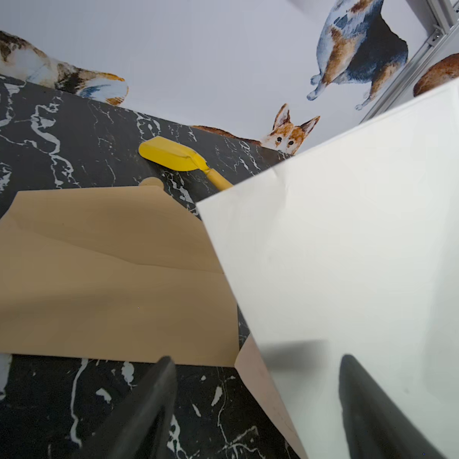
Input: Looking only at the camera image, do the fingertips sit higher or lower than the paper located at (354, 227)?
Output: lower
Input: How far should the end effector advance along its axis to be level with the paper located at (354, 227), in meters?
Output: 0.024m
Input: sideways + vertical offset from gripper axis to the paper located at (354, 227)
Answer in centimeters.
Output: 3.6cm right, 4.3cm up
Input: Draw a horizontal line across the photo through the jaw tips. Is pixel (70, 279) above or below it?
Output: above
